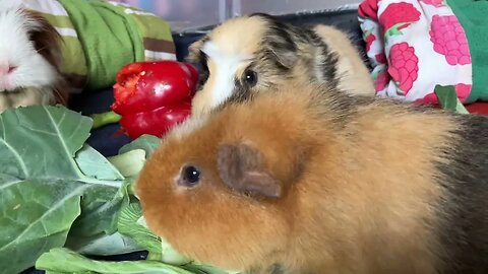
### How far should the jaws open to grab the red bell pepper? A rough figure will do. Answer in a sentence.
I'd put it at 0.07 metres.

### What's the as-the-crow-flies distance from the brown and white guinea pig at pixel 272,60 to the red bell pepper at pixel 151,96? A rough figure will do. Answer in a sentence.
My estimate is 0.11 metres.

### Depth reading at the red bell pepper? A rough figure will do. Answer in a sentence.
It's 0.90 metres away.

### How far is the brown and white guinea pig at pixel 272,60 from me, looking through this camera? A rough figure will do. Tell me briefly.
Somewhere near 0.87 metres.

